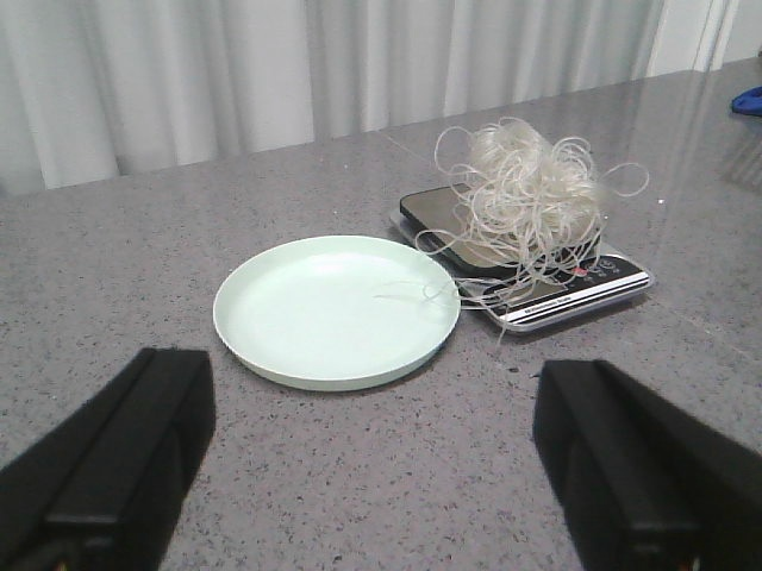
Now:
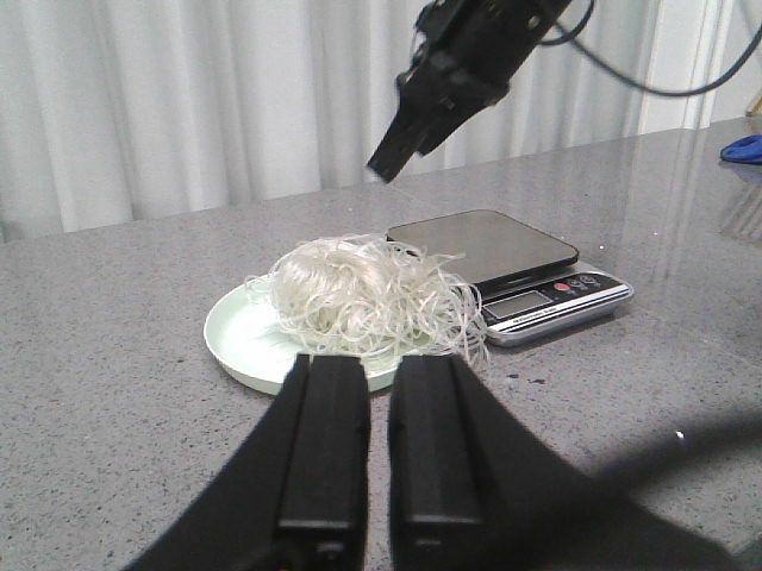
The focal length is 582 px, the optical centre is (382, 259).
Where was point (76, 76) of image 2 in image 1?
[49, 22]
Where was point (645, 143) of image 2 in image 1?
[653, 87]
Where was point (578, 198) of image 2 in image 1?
hidden
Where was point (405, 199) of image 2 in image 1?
[402, 153]
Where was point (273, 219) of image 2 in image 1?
[265, 176]
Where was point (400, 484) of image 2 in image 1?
on the gripper
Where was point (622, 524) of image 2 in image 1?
on the gripper
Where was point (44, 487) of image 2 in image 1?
hidden
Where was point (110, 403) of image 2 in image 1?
hidden
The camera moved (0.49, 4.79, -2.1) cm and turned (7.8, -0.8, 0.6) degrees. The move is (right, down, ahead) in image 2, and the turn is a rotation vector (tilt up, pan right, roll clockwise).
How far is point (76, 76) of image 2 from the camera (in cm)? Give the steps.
Match in image 1: (49, 22)
Lens distortion: small
Without the rotation = (49, 22) rotated by (-7.8, 0.8, -0.6) degrees = (72, 115)
Disparity in y = 115 - 76 = 39 px
Pixels from centre = 115 - 259 = -144 px
Depth = (focal length · move down - pixels from centre · move ahead) / disparity = (582 · 4.79 - (-144) · (-2.1)) / 39 = (2787.78 - 302.4) / 39 = 2485.38 / 39 = 63.7 cm
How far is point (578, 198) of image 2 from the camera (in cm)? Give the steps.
Match in image 1: hidden, so can't triangulate
Depth by eye ≈ 77.3 cm
